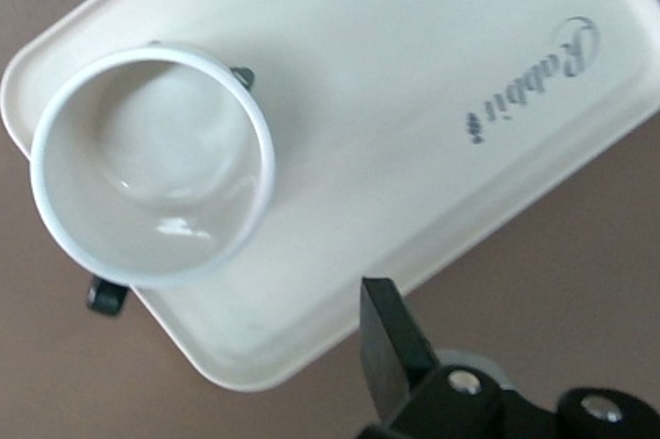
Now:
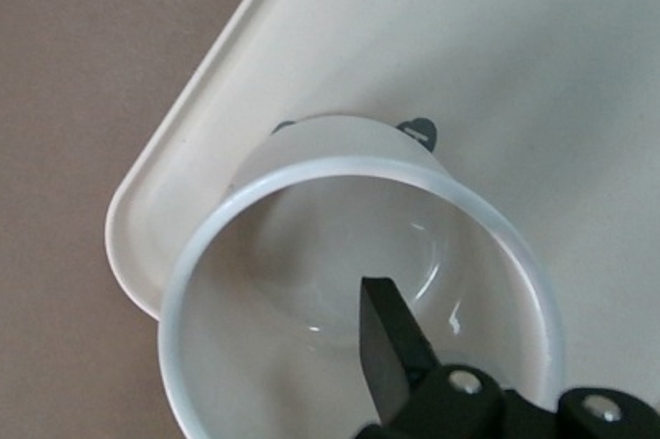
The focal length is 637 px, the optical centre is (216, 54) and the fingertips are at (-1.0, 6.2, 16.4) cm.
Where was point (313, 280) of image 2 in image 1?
[137, 153]
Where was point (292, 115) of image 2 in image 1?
[161, 37]
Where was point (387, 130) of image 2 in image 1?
[223, 66]
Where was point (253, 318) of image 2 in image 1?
[91, 169]
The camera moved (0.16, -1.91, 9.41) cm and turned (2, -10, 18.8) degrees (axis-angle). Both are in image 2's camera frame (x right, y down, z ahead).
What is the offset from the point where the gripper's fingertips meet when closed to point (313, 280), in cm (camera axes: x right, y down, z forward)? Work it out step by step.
Match in image 1: (137, 153)
Lens distortion: small
Corrected for the turn = (137, 153) rotated by (-2, 10, -18.8) degrees = (286, 178)
Shift in y = 178 - 280 = -102 px
Pixels from centre = 178 - 54 = 124 px
Depth = (focal length · move down - pixels from centre · move ahead) / shift = (637 · (-1.91) - 124 · 9.41) / (-102) = (-1216.67 - 1166.84) / (-102) = -2383.51 / (-102) = 23.4 cm
Right of the camera = (x - centre x) · depth / focal length = (313 - 216) · 23.4 / 637 = 3.6 cm
Down from the camera = (y - centre y) · depth / focal length = (280 - 54) · 23.4 / 637 = 8.3 cm
Offset = (right, down, depth) - fingertips = (3.6, 8.3, 23.4) - (-1.0, 6.2, 16.4) = (4.6, 2.1, 7.0) cm
Would closing now pinch that exact spot? no
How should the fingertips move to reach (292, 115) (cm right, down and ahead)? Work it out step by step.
Match in image 1: (161, 37)
Lens distortion: small
Corrected for the turn = (161, 37) rotated by (-2, 10, -18.8) degrees = (272, 59)
Shift in y = 59 - 115 = -56 px
Pixels from centre = 59 - 54 = 5 px
Depth = (focal length · move down - pixels from centre · move ahead) / shift = (637 · (-1.91) - 5 · 9.41) / (-56) = (-1216.67 - 47.05) / (-56) = -1263.72 / (-56) = 22.6 cm
Right of the camera = (x - centre x) · depth / focal length = (292 - 216) · 22.6 / 637 = 2.7 cm
Down from the camera = (y - centre y) · depth / focal length = (115 - 54) · 22.6 / 637 = 2.2 cm
Offset = (right, down, depth) - fingertips = (2.7, 2.2, 22.6) - (-1.0, 6.2, 16.4) = (3.7, -4.0, 6.2) cm
Would closing now pinch that exact spot? no
